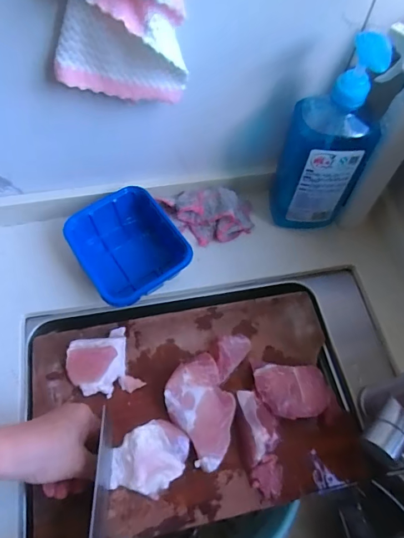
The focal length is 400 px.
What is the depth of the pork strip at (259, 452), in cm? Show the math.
Endpoints: (253, 390), (264, 499)
Actual span ≈ 12.3 cm
Apparent span = √((264 - 253)² + (499 - 390)²) = 110 px
Depth = focal length · actual span / apparent span = 400 · 12.3 / 110 = 44.7 cm
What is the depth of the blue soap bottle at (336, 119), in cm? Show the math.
Endpoints: (363, 30), (305, 228)
Actual span ≈ 24.8 cm
Apparent span = √((363 - 305)² + (228 - 30)²) = 206 px
Depth = focal length · actual span / apparent span = 400 · 24.8 / 206 = 48.2 cm
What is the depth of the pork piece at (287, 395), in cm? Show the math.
Endpoints: (257, 392), (329, 392)
Actual span ≈ 8.6 cm
Apparent span = 329 - 257 = 72 px
Depth = focal length · actual span / apparent span = 400 · 8.6 / 72 = 47.8 cm
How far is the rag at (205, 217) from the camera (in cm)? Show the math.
Endpoints: (157, 199), (253, 227)
Actual span ≈ 14.2 cm
Apparent span = √((253 - 157)² + (227 - 199)²) = 100 px
Depth = focal length · actual span / apparent span = 400 · 14.2 / 100 = 56.8 cm
